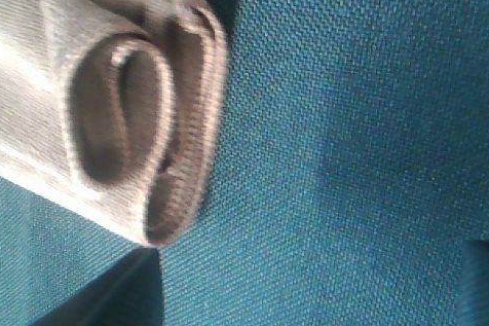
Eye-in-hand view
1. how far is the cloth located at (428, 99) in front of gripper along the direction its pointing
3.8 centimetres in the pointing direction.
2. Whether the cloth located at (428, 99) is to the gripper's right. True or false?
True
